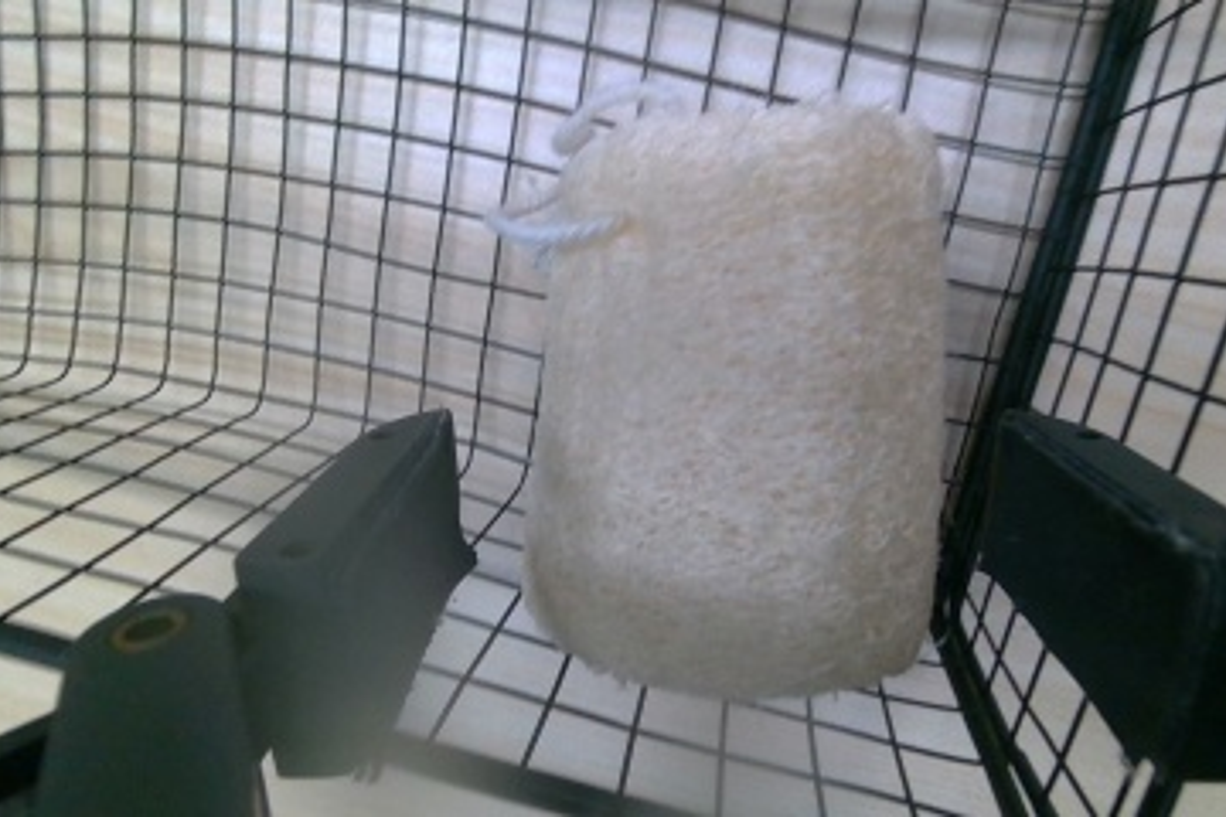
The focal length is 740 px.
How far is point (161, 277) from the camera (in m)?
0.176
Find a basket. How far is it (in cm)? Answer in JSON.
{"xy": [233, 287], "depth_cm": 17.3}
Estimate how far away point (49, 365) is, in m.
0.187
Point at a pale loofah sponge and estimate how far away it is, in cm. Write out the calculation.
Position in the image: (733, 519)
Opposite edges: (722, 696), (758, 115)
Apparent span = sqrt((758 - 722)^2 + (696 - 115)^2) = 582 px
Physical span: about 7.5 cm
Depth = focal length * physical span / apparent span = 740 * 7.5 / 582 = 9.5 cm
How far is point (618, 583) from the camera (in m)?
0.100
